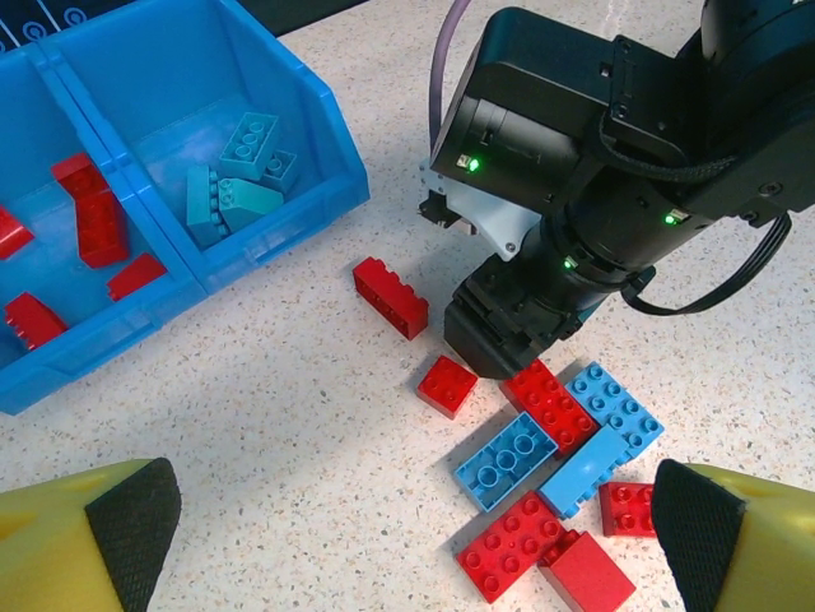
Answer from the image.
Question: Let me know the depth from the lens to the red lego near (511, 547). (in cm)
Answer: 29.5 cm

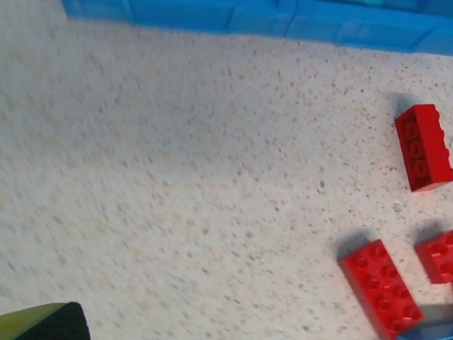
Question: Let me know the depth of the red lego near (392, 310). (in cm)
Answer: 29.5 cm

